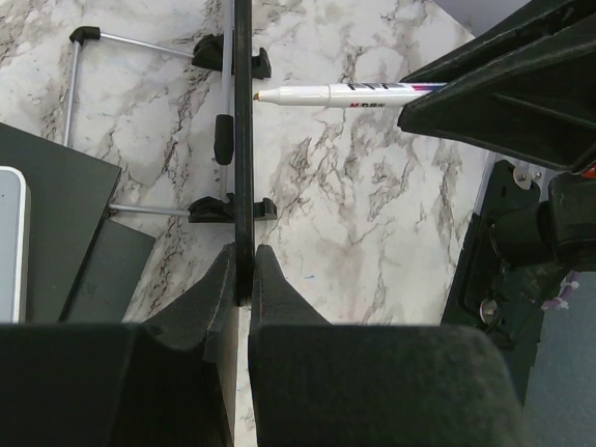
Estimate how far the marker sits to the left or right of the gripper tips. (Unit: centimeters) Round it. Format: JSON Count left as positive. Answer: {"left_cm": -5}
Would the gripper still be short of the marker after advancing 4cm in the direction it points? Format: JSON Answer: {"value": true}
